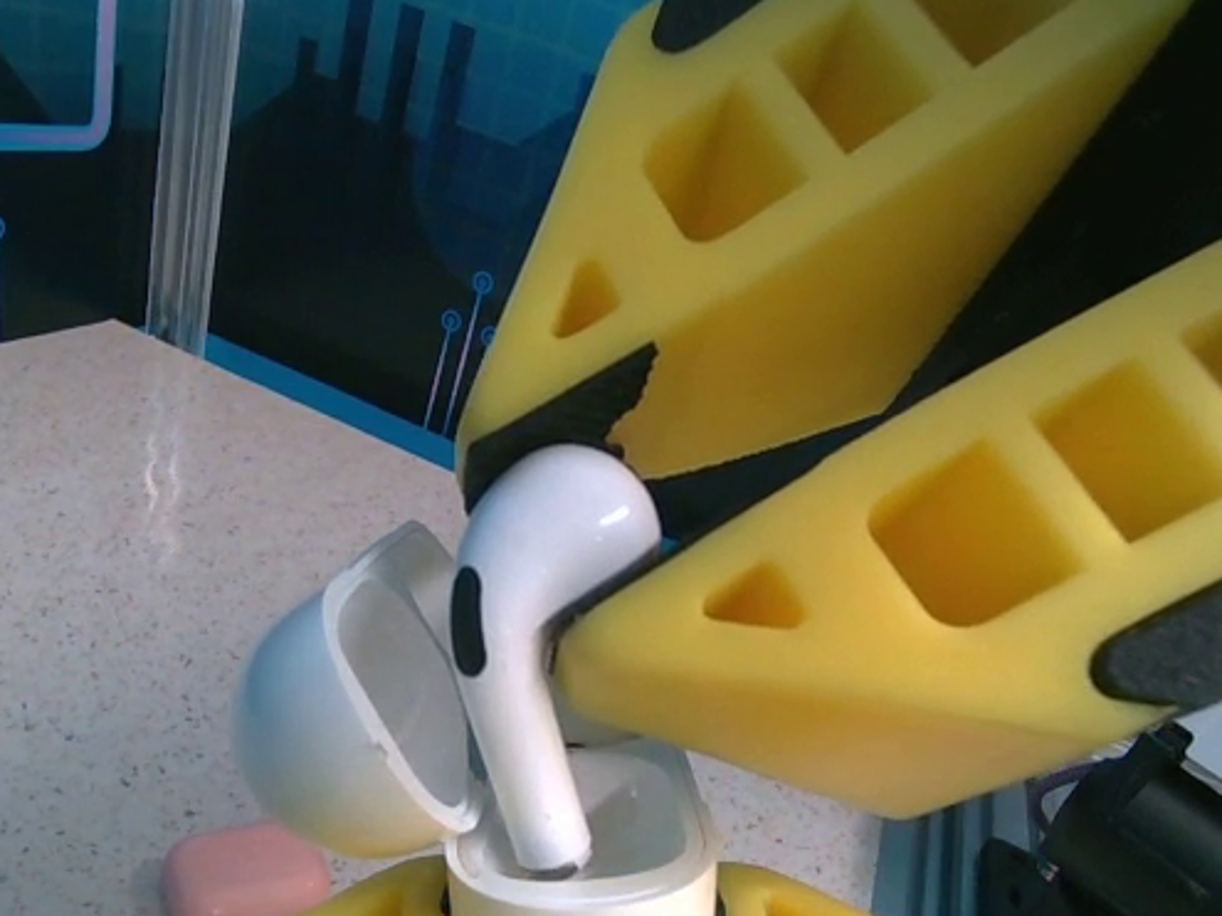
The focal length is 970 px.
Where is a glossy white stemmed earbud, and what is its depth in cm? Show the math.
Pixel: (566, 522)
Opposite edges: (499, 810), (581, 446)
Size in the image = sqrt((581 - 499)^2 + (810 - 446)^2) = 373 px
Real size: about 2.8 cm
Depth = focal length * real size / size in the image = 970 * 2.8 / 373 = 7.3 cm
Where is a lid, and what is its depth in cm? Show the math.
Pixel: (354, 734)
Opposite edges: (335, 578), (368, 855)
Size in the image = sqrt((368 - 335)^2 + (855 - 578)^2) = 279 px
Real size: about 2.0 cm
Depth = focal length * real size / size in the image = 970 * 2.0 / 279 = 7.0 cm
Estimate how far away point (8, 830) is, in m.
0.371
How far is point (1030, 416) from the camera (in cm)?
6.1
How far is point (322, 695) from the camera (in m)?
0.065
